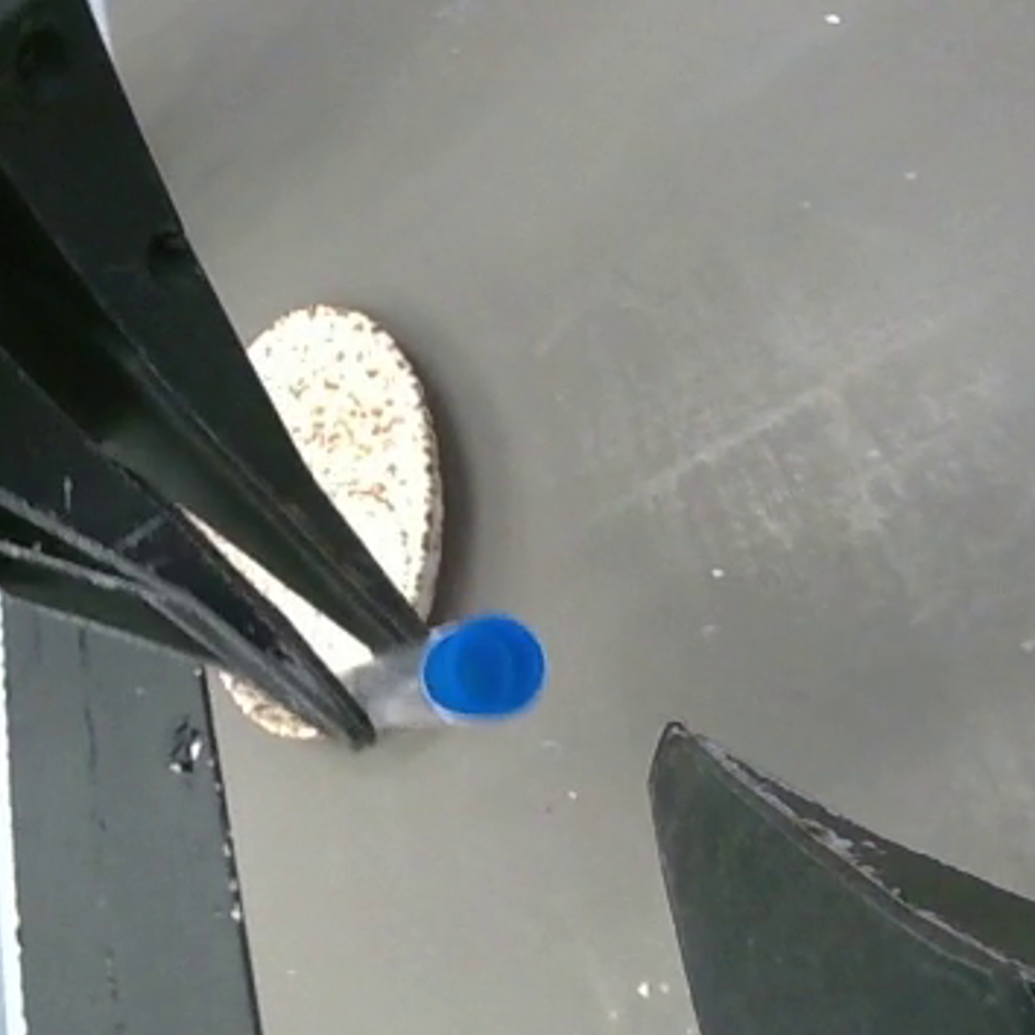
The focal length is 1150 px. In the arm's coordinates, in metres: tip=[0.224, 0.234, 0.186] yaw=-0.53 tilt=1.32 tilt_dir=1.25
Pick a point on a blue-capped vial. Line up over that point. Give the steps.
Blue-capped vial: pixel (480, 668)
Spot straight below the gripper: (774, 896)
Offset right in the picture ~ 0.023 m (measured parallel to the ground, though from here the point appears left of the landing spot)
Offset up in the picture ~ 0.009 m
Picture right, in the arm's axes = (cos(yaw), sin(yaw)) = (cos(-0.53), sin(-0.53)) = (0.863, -0.506)
Picture up, in the arm's axes = (-sin(yaw), cos(yaw)) = (0.506, 0.863)
Move = offset right * picture right + offset up * picture up = 0.023 * (0.863, -0.506) + 0.009 * (0.506, 0.863) = (0.024, -0.004) m
Target = tip + move = (0.224, 0.234) + (0.024, -0.004) = (0.248, 0.230) m
Length of the move = sqrt(0.024**2 + (-0.004)**2) = 0.024 m
Lined up before the move (within 0.02 m)? 0.024 >= 0.02, so no
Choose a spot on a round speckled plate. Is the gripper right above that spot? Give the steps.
Round speckled plate: pixel (343, 390)
Spot straight below the gripper: (774, 896)
Offset right in the picture ~ -0.130 m
Offset up in the picture ~ 0.189 m
Picture right, in the arm's axes = (cos(yaw), sin(yaw)) = (cos(-0.53), sin(-0.53)) = (0.863, -0.506)
Picture up, in the arm's axes = (-sin(yaw), cos(yaw)) = (0.506, 0.863)
Move = offset right * picture right + offset up * picture up = -0.130 * (0.863, -0.506) + 0.189 * (0.506, 0.863) = (-0.017, 0.229) m
Target = tip + move = (0.224, 0.234) + (-0.017, 0.229) = (0.207, 0.463) m
Length of the move = sqrt((-0.017)**2 + 0.229**2) = 0.230 m
Lined up (within 0.02 m)? 0.230 >= 0.02, so no
